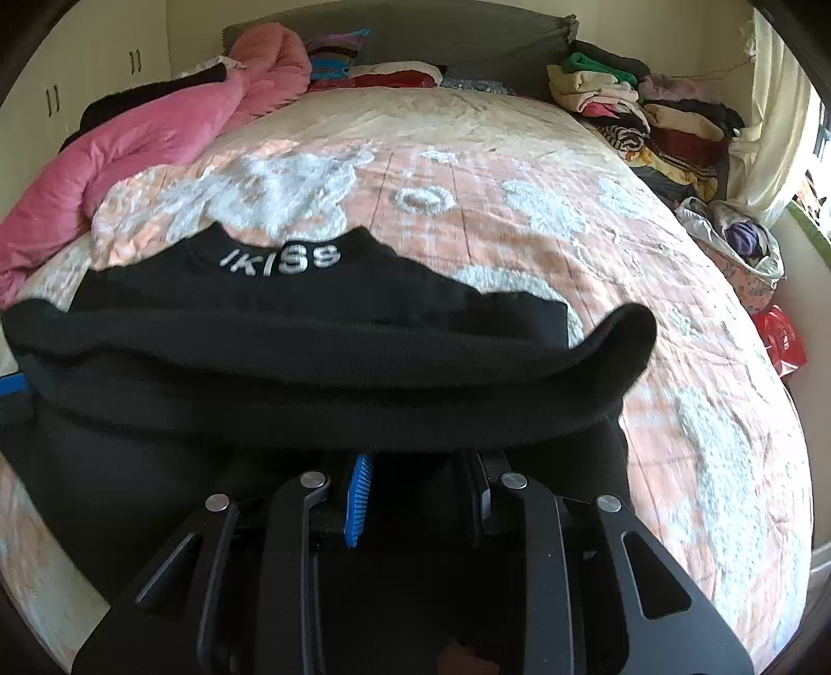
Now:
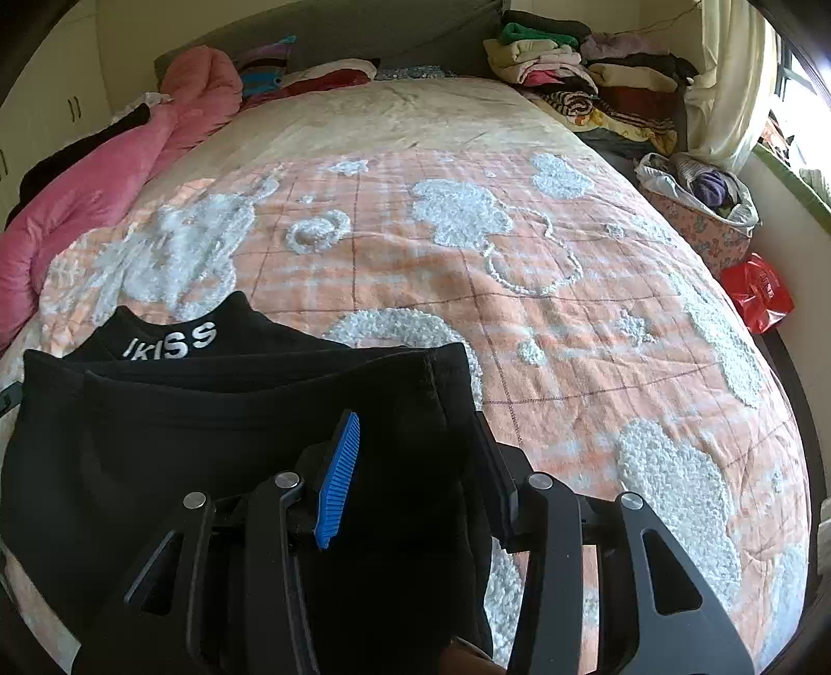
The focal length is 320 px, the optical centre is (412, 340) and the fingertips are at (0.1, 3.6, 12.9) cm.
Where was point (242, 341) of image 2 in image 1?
[371, 266]
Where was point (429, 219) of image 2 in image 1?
[523, 209]
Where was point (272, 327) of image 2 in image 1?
[402, 260]
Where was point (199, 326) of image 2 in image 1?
[320, 247]
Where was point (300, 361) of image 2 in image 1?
[431, 295]
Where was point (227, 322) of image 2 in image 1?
[351, 249]
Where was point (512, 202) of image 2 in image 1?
[586, 211]
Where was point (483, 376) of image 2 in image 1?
[583, 327]
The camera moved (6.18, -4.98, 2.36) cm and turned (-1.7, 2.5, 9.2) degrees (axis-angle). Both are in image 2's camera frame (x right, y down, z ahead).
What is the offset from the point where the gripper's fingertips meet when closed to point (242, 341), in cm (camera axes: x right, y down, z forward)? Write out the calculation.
In image 1: (371, 266)
Lens distortion: too large to triangulate
Estimated depth: about 17.5 cm
Right of the camera: about -10.4 cm
Down from the camera: about 0.0 cm
Offset = (right, down, depth) - fingertips = (-10.4, 0.0, 17.5) - (0.1, 3.6, 12.9) = (-10.5, -3.6, 4.6) cm
Between the fingers? no
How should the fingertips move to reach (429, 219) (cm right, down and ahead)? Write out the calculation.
In image 1: (523, 209)
Lens distortion: too large to triangulate
Estimated depth: about 27.2 cm
Right of the camera: about 1.5 cm
Down from the camera: about -10.9 cm
Offset = (right, down, depth) - fingertips = (1.5, -10.9, 27.2) - (0.1, 3.6, 12.9) = (1.4, -14.5, 14.3) cm
Between the fingers? no
